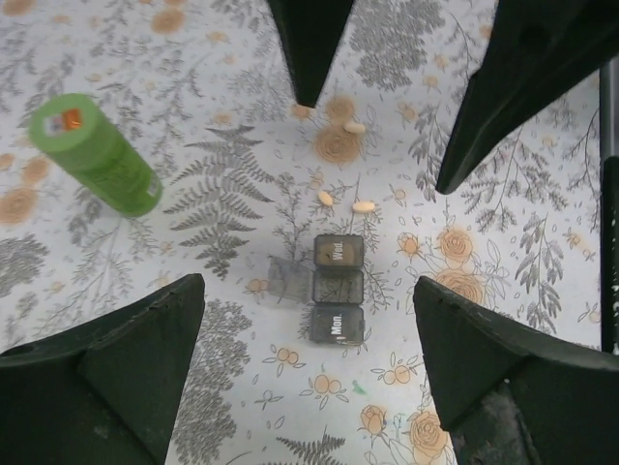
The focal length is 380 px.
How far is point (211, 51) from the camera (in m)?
0.417
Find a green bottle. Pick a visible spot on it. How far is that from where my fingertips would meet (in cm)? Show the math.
Where the fingertips would meet: at (306, 285), depth ≈ 14.9 cm
Green bottle: at (70, 130), depth ≈ 25.4 cm
Ahead = object depth − fingertip depth = 25.4 − 14.9 = 10.5 cm
Right of the fingertips ≈ -16.2 cm
Down from the fingertips ≈ -9.1 cm
Distance = √(ahead² + right² + down²) = √(10.5² + (-16.2)² + (-9.1)²) = 21.3 cm
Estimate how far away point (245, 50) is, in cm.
41.4
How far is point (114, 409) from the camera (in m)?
0.083
